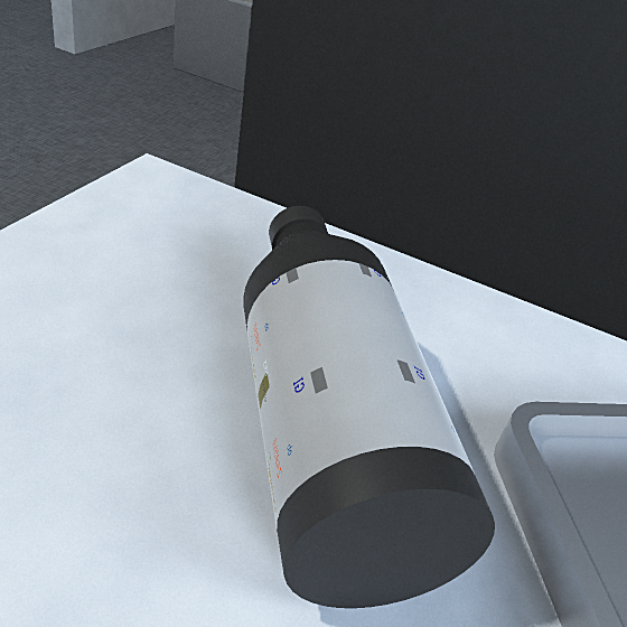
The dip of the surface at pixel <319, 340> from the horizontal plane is 27°.
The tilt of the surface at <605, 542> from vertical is 90°.
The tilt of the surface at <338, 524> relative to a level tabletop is 90°.
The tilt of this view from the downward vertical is 52°.
